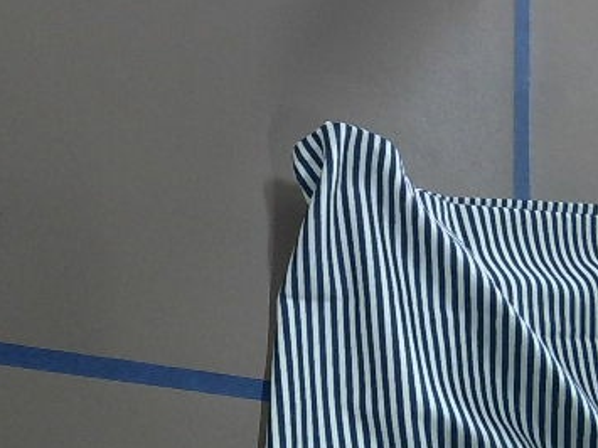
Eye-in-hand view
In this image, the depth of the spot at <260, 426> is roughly 358 mm.
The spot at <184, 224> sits 386 mm from the camera.
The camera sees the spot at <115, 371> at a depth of 353 mm.
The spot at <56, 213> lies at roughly 374 mm from the camera.
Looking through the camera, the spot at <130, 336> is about 360 mm away.
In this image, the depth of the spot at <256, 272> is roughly 386 mm.
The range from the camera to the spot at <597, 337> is 409 mm.
